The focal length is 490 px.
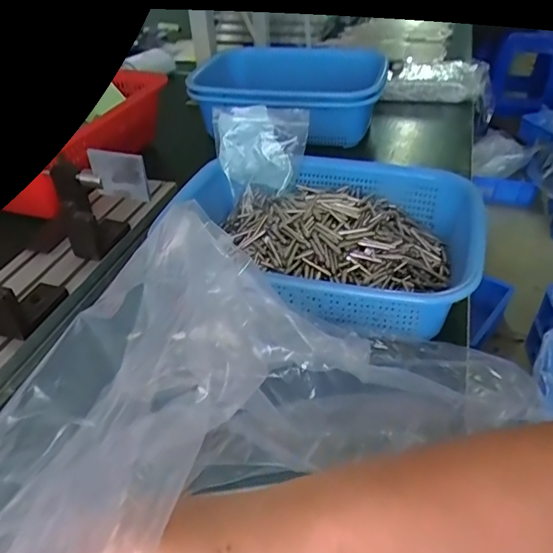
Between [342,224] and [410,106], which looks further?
[410,106]

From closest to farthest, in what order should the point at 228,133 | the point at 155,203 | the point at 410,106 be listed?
the point at 228,133
the point at 155,203
the point at 410,106

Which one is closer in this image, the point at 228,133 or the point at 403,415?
the point at 403,415

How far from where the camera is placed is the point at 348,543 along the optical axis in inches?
8.69

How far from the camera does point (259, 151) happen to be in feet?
1.706

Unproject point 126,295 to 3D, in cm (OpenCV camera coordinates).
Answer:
(-9.1, 1.1, 29.7)

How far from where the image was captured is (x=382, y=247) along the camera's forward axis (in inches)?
17.78

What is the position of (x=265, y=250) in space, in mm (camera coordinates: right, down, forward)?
(-10, -24, 460)

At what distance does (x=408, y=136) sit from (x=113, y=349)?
0.653m

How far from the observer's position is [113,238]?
1.655ft

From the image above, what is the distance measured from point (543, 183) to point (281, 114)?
6.861 feet

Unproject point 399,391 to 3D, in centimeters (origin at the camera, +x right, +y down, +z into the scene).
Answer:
(8.3, 7.7, 33.0)

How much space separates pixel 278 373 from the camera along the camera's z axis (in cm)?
25.1

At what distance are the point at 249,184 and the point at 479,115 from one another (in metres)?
0.597

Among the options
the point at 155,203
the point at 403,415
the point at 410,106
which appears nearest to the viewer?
the point at 403,415

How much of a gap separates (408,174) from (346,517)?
0.370 metres

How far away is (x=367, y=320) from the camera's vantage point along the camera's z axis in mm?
390

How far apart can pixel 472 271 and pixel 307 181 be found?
0.759 ft

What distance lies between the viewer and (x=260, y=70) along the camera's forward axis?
83.4 cm

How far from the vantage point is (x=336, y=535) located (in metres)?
0.218

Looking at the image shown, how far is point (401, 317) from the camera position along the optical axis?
0.385 metres

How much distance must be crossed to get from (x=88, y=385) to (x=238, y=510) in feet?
0.424

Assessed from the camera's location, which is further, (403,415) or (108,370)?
(403,415)
